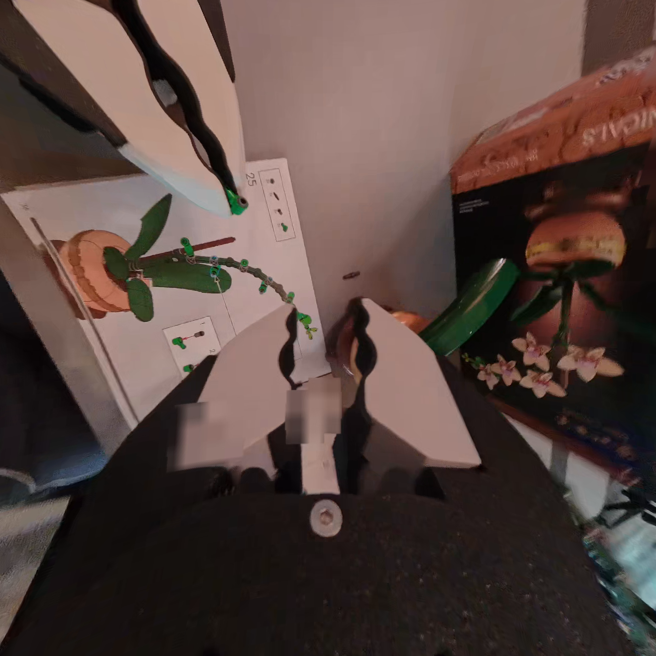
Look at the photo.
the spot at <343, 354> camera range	0.259 m
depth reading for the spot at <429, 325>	0.203 m
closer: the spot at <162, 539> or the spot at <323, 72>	The spot at <162, 539>
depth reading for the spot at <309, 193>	0.236 m
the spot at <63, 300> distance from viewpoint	0.194 m
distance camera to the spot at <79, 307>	0.198 m
